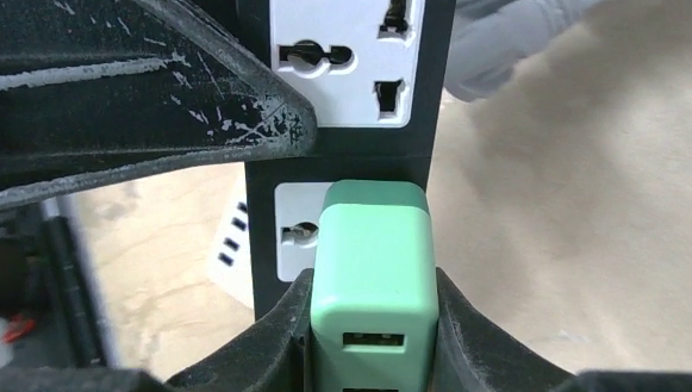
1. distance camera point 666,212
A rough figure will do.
Point 666,212 appears at a camera distance of 21 centimetres.
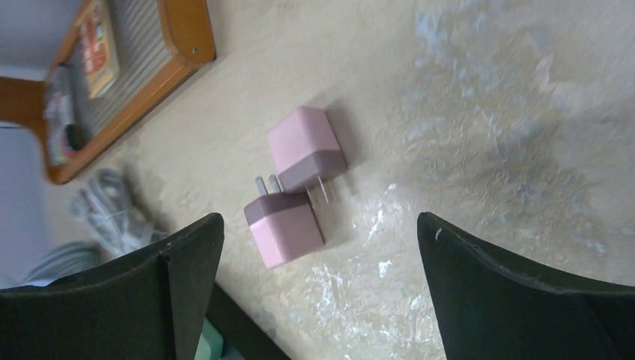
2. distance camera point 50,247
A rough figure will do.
Point 50,247 appears at a camera distance of 79 centimetres.
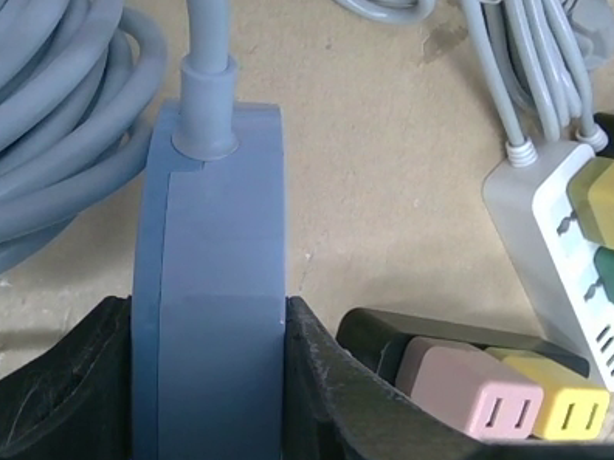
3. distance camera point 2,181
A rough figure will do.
Point 2,181 appears at a camera distance of 13 centimetres.
